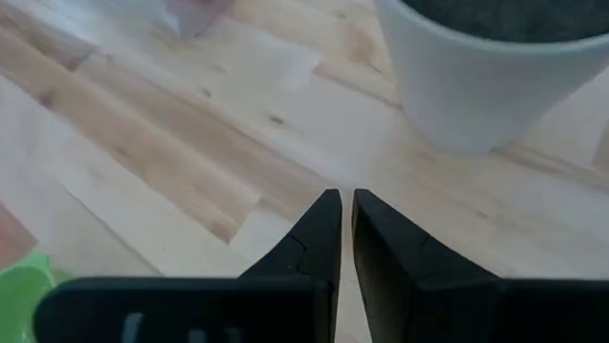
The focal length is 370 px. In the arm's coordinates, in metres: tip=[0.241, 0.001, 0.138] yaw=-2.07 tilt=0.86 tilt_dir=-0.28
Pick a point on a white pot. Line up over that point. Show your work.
White pot: pixel (479, 84)
Where the gripper would land: (385, 272)
Offset right in the image ≈ 0.055 m
Offset up in the image ≈ 0.066 m
Image right, in the arm's axes = (cos(yaw), sin(yaw)) = (cos(-2.07), sin(-2.07)) = (-0.479, -0.878)
Image up, in the arm's axes = (-sin(yaw), cos(yaw)) = (0.878, -0.479)
Move = offset right × image right + offset up × image up = 0.055 × (-0.479, -0.878) + 0.066 × (0.878, -0.479) = (0.032, -0.080) m
New position = tip + move = (0.241, 0.001) + (0.032, -0.080) = (0.273, -0.079) m
Distance to move = √(0.032² + (-0.080)²) = 0.086 m
Lined up to begin with (within 0.02 m)? 0.086 ≥ 0.02, so no
